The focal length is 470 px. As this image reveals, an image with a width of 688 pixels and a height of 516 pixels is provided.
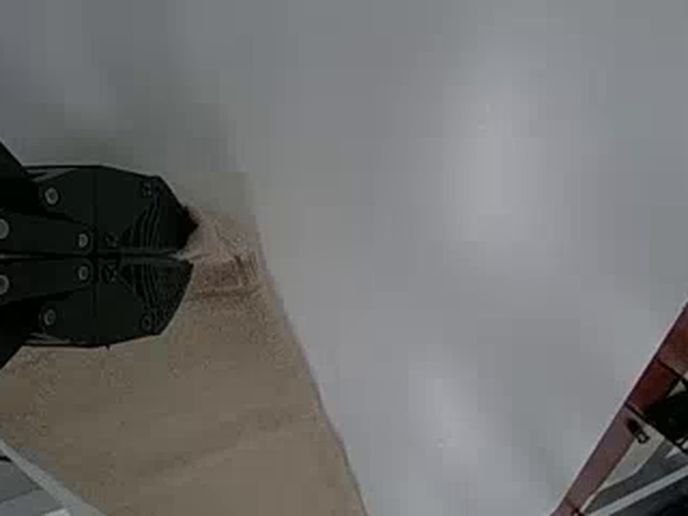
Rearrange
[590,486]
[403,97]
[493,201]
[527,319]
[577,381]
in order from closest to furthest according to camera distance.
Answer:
1. [403,97]
2. [493,201]
3. [527,319]
4. [577,381]
5. [590,486]

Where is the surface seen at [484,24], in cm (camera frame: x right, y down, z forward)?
(6.4, -10.7, 21.0)

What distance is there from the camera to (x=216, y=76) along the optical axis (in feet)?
0.60

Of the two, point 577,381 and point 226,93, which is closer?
point 226,93

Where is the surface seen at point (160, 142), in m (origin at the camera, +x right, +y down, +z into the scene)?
(-0.075, -0.047, 0.191)

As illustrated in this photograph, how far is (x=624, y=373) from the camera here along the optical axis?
21.60 inches

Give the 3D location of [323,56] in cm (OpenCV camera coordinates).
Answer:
(-0.9, -8.4, 19.4)

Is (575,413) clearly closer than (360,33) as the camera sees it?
No

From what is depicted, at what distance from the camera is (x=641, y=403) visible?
3339mm

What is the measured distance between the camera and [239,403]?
31.1cm

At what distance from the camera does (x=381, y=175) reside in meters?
0.24

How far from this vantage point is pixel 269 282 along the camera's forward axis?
25.8 cm

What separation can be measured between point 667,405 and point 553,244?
155.17 inches

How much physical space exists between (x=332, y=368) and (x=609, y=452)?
4400 millimetres

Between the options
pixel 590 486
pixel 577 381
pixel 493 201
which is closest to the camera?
pixel 493 201

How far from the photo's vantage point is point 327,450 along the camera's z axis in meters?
0.40

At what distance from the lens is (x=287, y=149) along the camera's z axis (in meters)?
0.21

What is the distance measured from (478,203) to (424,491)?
0.41m

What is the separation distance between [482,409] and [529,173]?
0.897 ft

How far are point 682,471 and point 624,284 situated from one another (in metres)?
6.32

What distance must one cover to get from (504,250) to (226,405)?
0.21m

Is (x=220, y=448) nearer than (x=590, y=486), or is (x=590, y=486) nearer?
(x=220, y=448)

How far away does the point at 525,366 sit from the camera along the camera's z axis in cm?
43.9
